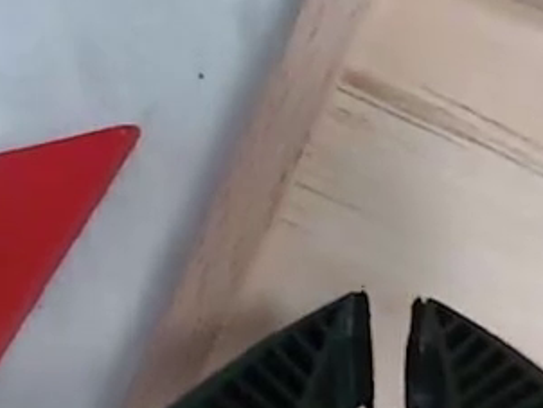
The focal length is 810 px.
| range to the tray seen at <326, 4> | 13.6 centimeters |
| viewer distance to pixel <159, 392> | 14.0 centimeters |
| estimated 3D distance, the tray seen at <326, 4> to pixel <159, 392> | 7.0 centimeters |
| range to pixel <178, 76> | 14.2 centimeters |
